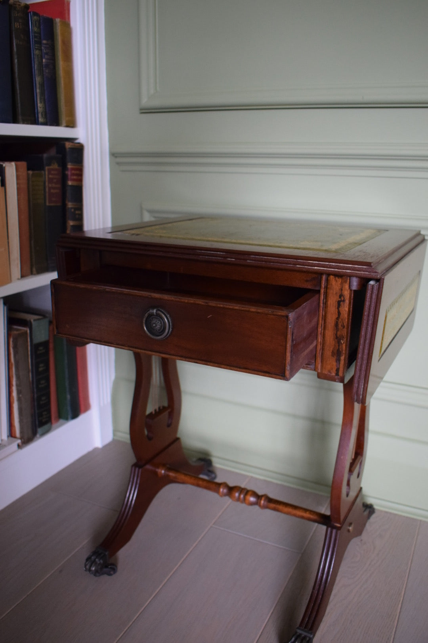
(1) closer one? the dark blue book with gold lettering at 37,366 / the open drawer
Use a full sentence.
Solution: Looking at the dark blue book with gold lettering at 37,366 and the open drawer, the camera sits closer to the open drawer.
(2) Find the depth of the blue book at 37,66. Use a full sentence.
Solution: The estimated depth of the blue book at 37,66 from the camera is 1.45 m.
(3) the lyre-shaped leg support at 144,451 further from lens than the point at 219,263
Solution: yes
(4) Using depth, how far is the lyre-shaped leg support at 144,451 from the open drawer at 192,318? Use a full sentence.
Solution: The lyre-shaped leg support at 144,451 and the open drawer at 192,318 sit about 0.42 m from each other.
(5) What distance separates the blue book at 37,66 from the red book at 23,216? Use a full sentence.
Solution: The direct distance between the blue book at 37,66 and the red book at 23,216 works out to 0.26 m.
(6) How far is the red book at 23,216 from where the picture was taken? Use a full sentence.
Solution: The red book at 23,216 lies at roughly 1.46 m from the camera.
(7) Distance of the point at 314,430 from camera < 0.82 m?
Solution: no
